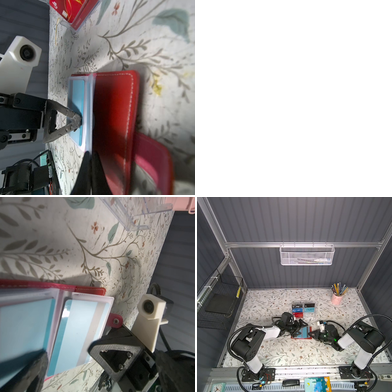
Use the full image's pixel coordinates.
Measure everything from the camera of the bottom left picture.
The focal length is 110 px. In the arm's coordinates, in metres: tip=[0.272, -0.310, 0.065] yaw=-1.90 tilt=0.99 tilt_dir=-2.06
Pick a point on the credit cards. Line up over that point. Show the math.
Credit cards: at (78, 330)
Going straight down, the gripper lands at: (69, 336)
Offset right in the image ≈ 0.010 m
Offset up in the image ≈ -0.001 m
Image right, in the arm's axes = (cos(yaw), sin(yaw)) = (cos(-1.90), sin(-1.90)) = (-0.323, -0.946)
Image up, in the arm's axes = (-sin(yaw), cos(yaw)) = (0.946, -0.323)
Move = offset right × image right + offset up × image up = 0.010 × (-0.323, -0.946) + (-0.001) × (0.946, -0.323) = (-0.004, -0.009) m
New position = tip + move = (0.272, -0.310) + (-0.004, -0.009) = (0.268, -0.319) m
Distance to move = √((-0.004)² + (-0.009)²) = 0.010 m
Lined up before moving (within 0.02 m)? 0.010 < 0.02, so yes
